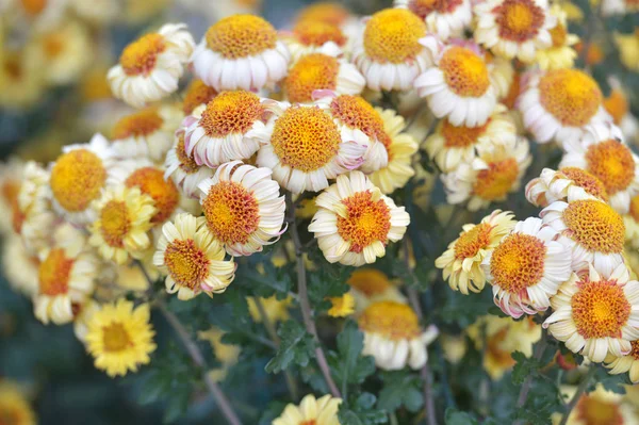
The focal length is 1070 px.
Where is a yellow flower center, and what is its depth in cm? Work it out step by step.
Location: (305, 139)
Edges: (273, 130), (339, 147)
Size in pixels = sqrt((339 - 273)^2 + (147 - 130)^2) = 68 px
Physical size: about 2.9 cm
Depth = focal length * physical size / size in pixels = 1070 * 2.9 / 68 = 45.6 cm
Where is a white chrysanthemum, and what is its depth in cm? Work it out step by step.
Location: (151, 65)
Edges: (118, 98), (187, 31)
Size in pixels = sqrt((187 - 118)^2 + (98 - 31)^2) = 96 px
Physical size: about 4.8 cm
Depth = focal length * physical size / size in pixels = 1070 * 4.8 / 96 = 53.5 cm
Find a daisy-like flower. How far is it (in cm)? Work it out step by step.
Location: (307, 148)
Edges: (271, 134), (356, 167)
Size in pixels = sqrt((356 - 271)^2 + (167 - 134)^2) = 91 px
Physical size: about 3.9 cm
Depth = focal length * physical size / size in pixels = 1070 * 3.9 / 91 = 45.9 cm
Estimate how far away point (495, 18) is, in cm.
53.5
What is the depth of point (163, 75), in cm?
53.4
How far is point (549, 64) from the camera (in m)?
0.558
